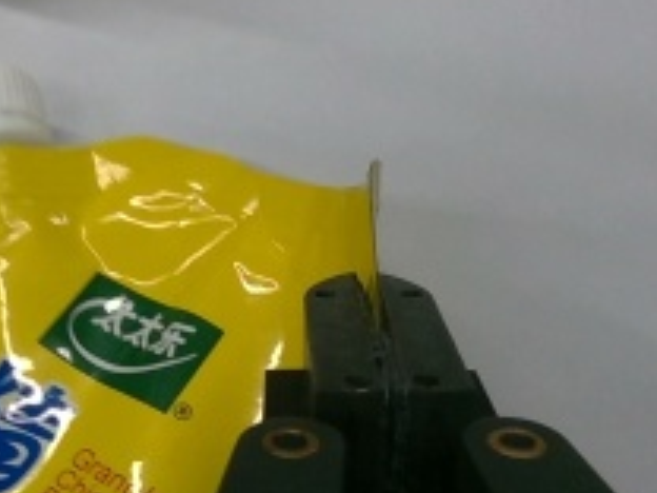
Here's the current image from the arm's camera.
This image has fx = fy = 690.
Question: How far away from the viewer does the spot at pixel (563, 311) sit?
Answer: 0.137 m

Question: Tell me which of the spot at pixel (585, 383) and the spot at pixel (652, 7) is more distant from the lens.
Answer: The spot at pixel (652, 7)

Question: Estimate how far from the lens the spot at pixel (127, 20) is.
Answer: 0.184 m

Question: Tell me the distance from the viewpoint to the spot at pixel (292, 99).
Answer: 0.168 m

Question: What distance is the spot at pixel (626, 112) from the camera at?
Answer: 0.162 m

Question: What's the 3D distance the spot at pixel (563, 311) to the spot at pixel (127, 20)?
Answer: 0.133 m

